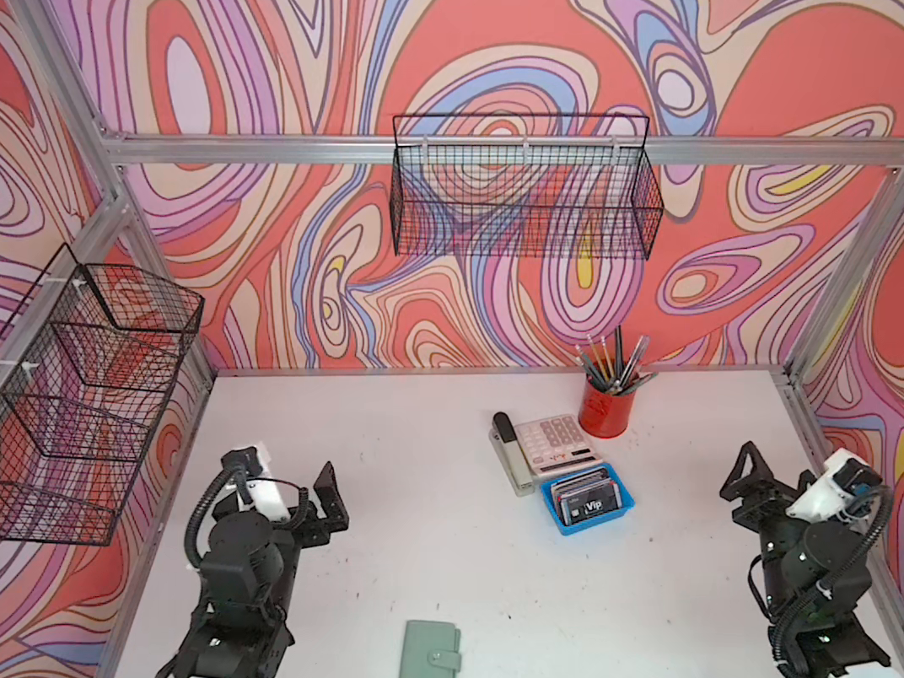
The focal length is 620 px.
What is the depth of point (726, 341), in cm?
125.9
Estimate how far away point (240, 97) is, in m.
0.89
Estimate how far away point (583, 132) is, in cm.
93.8
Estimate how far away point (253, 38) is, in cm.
83.5
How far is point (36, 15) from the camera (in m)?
0.77
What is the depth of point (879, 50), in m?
0.84
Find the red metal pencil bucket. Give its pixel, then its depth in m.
(602, 413), 1.077 m
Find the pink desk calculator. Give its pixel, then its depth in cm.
(562, 443), 110.1 cm
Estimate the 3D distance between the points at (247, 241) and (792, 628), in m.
0.99
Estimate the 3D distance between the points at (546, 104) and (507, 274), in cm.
29.6
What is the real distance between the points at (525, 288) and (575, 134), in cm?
29.1
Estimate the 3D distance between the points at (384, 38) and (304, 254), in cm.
37.4
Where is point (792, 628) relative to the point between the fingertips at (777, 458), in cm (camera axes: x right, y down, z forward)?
-6.5, 16.1, -16.5
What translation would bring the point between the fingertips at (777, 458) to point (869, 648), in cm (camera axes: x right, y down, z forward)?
0.2, 17.5, -18.0
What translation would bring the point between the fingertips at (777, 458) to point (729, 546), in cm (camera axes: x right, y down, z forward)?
2.8, 15.2, 21.8
